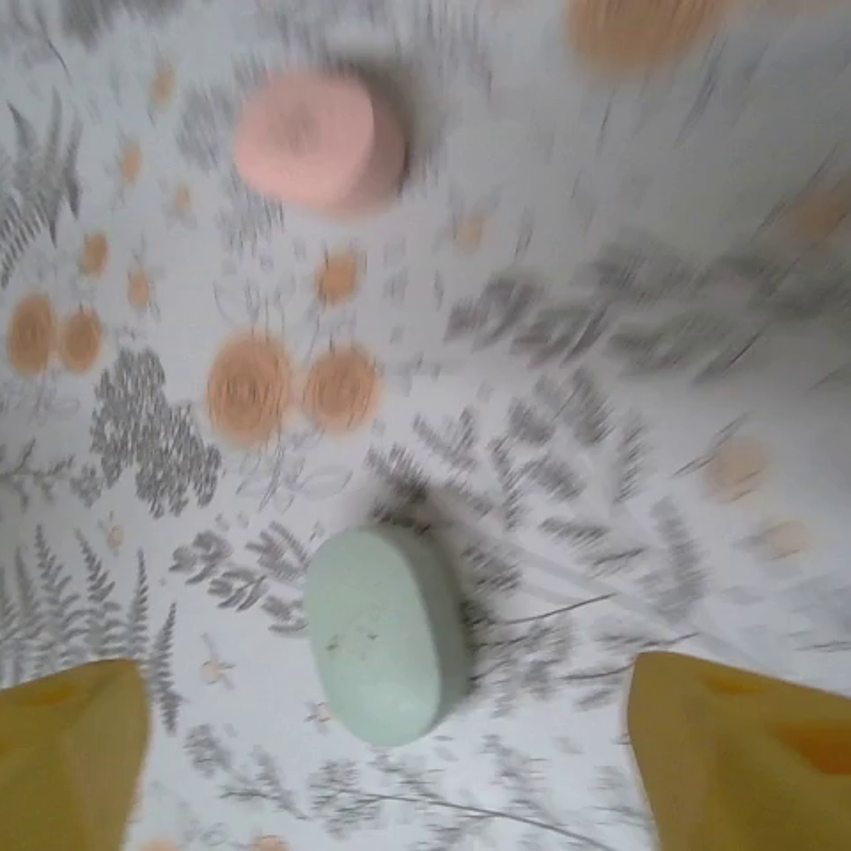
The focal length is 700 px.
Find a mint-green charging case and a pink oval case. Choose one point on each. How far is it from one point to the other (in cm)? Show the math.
Mint-green charging case: pixel (383, 635), depth: about 19.2 cm
Pink oval case: pixel (323, 139), depth: about 20.9 cm
Difference in the image plane: about 14.6 cm
Depth difference = 20.9 - 19.2 = 1.7 cm
Total distance = sqrt(difference in the image plane^2 + depth difference^2) = sqrt(14.6^2 + 1.7^2) = 14.7 cm
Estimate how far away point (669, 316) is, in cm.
17.7
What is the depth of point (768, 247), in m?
0.166
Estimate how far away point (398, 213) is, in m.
0.224
